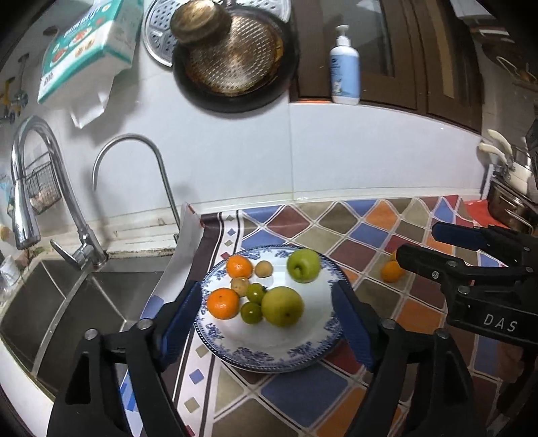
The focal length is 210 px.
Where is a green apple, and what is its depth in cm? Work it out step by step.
Position in the image: (303, 265)
Edges: (286, 266), (321, 266)
Span in the image = 321 - 286 = 35 px
True span ≈ 4.9 cm
Depth = focal length · true span / span in the image = 210 · 4.9 / 35 = 29.4 cm
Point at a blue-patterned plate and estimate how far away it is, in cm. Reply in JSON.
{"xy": [269, 356], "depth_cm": 19.3}
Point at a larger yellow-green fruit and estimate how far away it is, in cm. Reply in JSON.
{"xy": [282, 306], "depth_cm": 21.8}
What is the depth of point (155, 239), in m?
0.435
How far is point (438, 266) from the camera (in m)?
0.087
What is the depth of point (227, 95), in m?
0.292
